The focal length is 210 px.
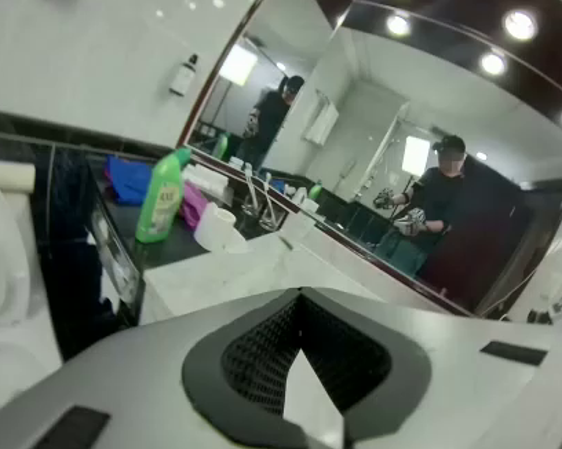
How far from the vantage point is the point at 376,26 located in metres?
0.725

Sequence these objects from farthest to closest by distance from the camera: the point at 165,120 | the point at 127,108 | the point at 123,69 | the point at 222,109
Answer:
the point at 222,109 > the point at 165,120 > the point at 127,108 > the point at 123,69

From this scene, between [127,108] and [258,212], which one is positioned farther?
[258,212]

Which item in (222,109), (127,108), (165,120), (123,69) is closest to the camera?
(123,69)

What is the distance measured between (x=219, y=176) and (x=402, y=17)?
3.827 feet

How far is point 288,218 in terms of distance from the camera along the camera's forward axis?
0.884 m

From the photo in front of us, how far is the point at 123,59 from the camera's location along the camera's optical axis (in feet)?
1.444

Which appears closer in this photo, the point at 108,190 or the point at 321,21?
the point at 108,190

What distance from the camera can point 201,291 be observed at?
444 millimetres

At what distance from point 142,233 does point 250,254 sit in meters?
0.313

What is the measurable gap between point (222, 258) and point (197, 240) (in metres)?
0.085

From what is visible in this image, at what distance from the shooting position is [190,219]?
0.610 m

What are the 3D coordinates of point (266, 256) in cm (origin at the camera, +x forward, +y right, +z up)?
(68.5, -4.7, -10.6)

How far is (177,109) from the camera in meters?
0.714

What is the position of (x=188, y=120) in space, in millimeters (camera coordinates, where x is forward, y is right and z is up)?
(782, -412, 431)

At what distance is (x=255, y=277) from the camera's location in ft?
1.870

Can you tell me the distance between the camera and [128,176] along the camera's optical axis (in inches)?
21.56

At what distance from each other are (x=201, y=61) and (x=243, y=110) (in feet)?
1.052

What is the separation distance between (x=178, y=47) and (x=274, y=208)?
742 millimetres

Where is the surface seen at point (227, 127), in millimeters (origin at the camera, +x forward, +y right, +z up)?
(926, -269, 466)

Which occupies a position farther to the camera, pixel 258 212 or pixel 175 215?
pixel 258 212

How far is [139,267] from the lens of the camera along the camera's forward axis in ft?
1.350

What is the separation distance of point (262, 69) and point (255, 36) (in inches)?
6.58
